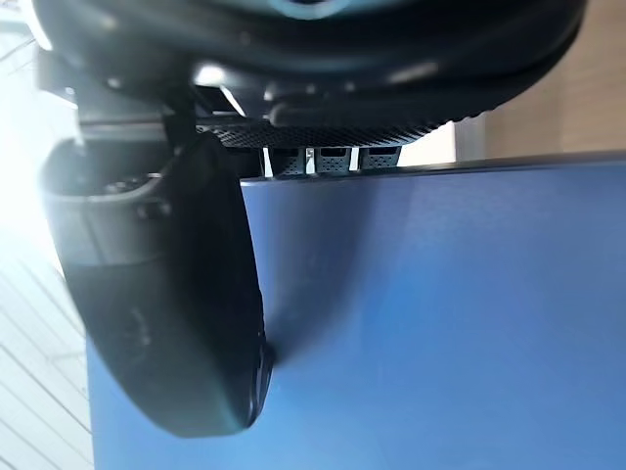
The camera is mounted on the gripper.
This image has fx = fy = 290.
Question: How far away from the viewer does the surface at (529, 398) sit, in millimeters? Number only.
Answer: 79

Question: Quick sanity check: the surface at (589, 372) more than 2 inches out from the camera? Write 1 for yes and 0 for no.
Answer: 1

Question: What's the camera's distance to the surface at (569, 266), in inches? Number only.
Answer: 2.9

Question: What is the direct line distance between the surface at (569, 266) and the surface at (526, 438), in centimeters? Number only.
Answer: 5.0

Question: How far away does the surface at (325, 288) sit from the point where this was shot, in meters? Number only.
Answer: 0.089

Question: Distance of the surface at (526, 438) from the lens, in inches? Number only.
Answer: 3.2

